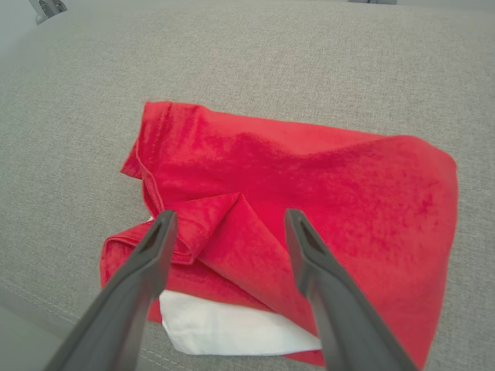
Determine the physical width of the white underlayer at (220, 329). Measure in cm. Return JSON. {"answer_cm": 3.1}
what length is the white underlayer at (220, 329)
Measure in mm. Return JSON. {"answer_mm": 99}
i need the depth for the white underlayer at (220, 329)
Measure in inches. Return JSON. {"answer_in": 6.9}
